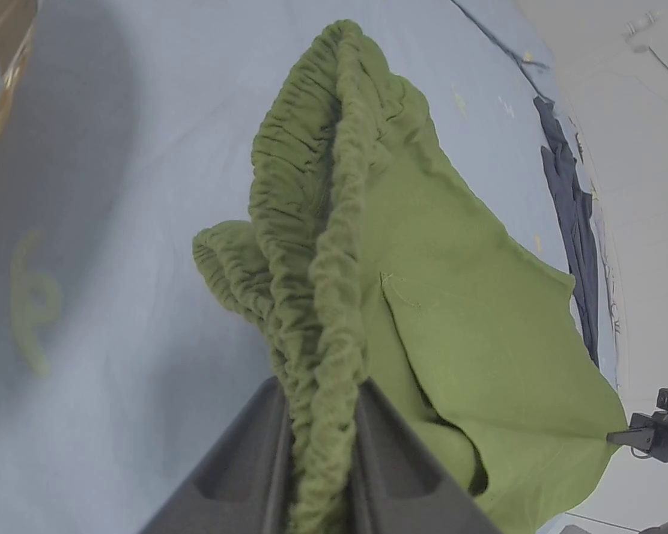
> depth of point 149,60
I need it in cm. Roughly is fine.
12 cm.
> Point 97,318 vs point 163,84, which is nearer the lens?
Point 97,318.
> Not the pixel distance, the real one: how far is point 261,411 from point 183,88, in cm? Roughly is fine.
15 cm.
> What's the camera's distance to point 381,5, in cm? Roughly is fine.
27 cm.
